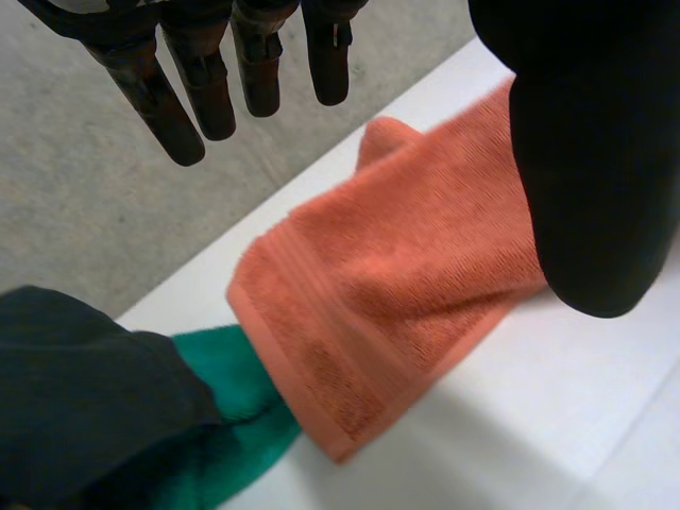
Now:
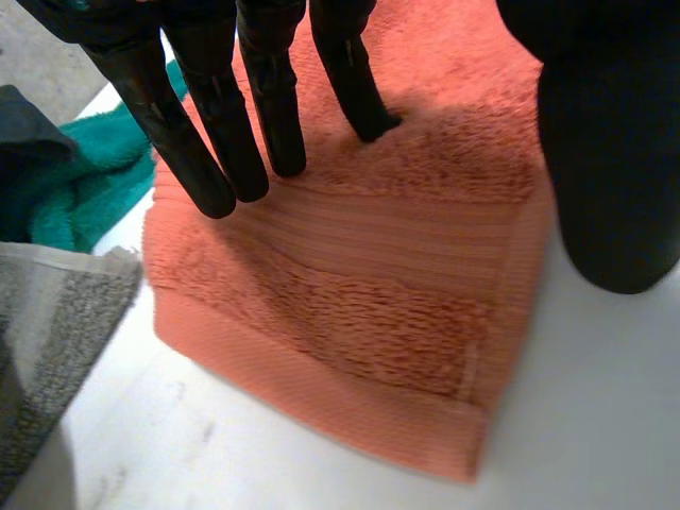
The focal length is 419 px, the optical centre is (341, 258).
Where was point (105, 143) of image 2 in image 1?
[237, 391]
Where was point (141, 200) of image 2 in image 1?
[272, 472]
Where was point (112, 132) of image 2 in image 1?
[244, 376]
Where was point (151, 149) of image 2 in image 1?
[282, 401]
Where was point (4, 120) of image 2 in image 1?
[170, 402]
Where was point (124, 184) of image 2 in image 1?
[256, 447]
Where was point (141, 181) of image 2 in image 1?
[275, 442]
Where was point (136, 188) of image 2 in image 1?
[268, 454]
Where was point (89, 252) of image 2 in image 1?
out of view
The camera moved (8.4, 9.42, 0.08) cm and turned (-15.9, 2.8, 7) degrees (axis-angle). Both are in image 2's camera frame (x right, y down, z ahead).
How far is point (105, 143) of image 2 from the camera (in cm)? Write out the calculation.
Match in image 1: (237, 391)
Lens distortion: small
Corrected for the turn = (237, 391) rotated by (15.9, -2.8, -7) degrees = (230, 284)
Disparity in y = 284 - 143 = 141 px
Pixels from centre = 284 - 258 = 26 px
Depth = (focal length * move down - pixels from centre * move ahead) / disparity = (419 * 9.42 - 26 * 0.08) / 141 = (3946.98 - 2.08) / 141 = 3944.9 / 141 = 28.0 cm
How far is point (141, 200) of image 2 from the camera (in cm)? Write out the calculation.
Match in image 1: (272, 472)
Lens distortion: small
Corrected for the turn = (272, 472) rotated by (15.9, -2.8, -7) degrees = (276, 349)
Disparity in y = 349 - 200 = 149 px
Pixels from centre = 349 - 258 = 91 px
Depth = (focal length * move down - pixels from centre * move ahead) / disparity = (419 * 9.42 - 91 * 0.08) / 149 = (3946.98 - 7.28) / 149 = 3939.7 / 149 = 26.4 cm
